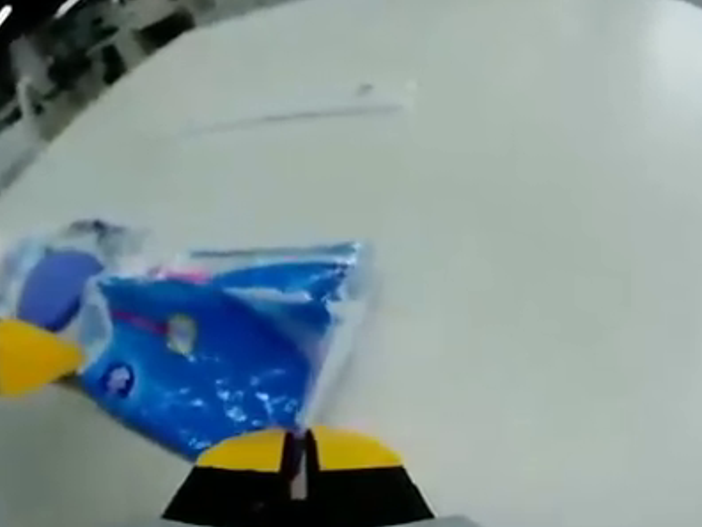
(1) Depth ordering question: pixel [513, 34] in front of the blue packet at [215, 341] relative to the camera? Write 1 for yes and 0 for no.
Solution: 0
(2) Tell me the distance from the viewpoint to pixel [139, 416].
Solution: Estimated at 14.1 centimeters.
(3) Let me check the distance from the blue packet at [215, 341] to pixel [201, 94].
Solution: Close to 38.5 centimeters.
